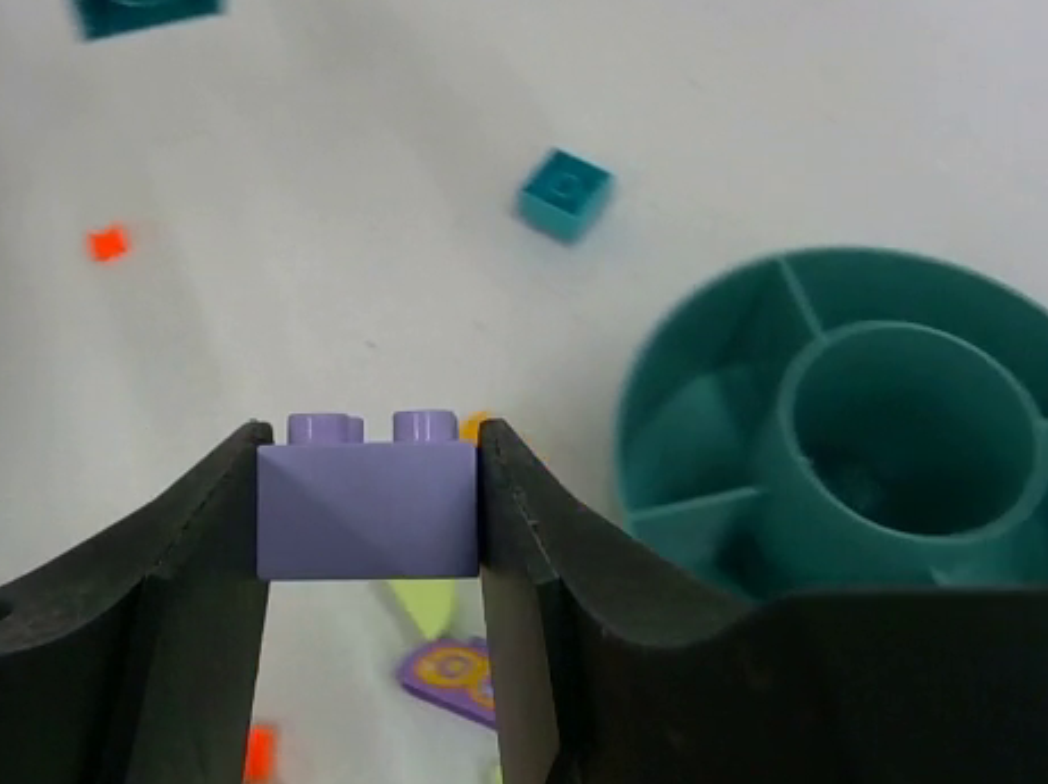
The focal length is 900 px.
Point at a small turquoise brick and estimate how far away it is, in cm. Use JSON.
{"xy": [564, 196], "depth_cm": 40.7}
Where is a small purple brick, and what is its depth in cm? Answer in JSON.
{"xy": [351, 507], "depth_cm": 12.9}
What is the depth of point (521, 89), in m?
0.47
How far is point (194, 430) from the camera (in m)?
0.39
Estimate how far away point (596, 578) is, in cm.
8.2
